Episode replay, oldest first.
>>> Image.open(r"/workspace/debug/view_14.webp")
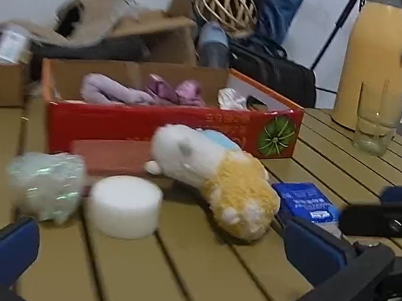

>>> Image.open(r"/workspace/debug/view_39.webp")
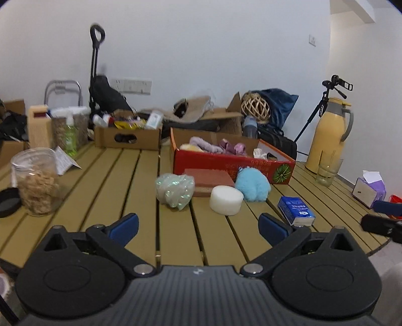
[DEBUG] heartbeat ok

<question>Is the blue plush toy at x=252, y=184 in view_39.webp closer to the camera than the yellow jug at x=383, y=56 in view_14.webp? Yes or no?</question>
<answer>yes</answer>
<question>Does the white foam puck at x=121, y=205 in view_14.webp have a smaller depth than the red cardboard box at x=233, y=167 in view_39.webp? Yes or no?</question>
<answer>yes</answer>
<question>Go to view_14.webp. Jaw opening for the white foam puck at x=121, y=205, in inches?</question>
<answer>2.5 in</answer>
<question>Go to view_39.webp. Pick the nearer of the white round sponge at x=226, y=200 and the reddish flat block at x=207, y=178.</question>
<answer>the white round sponge</answer>
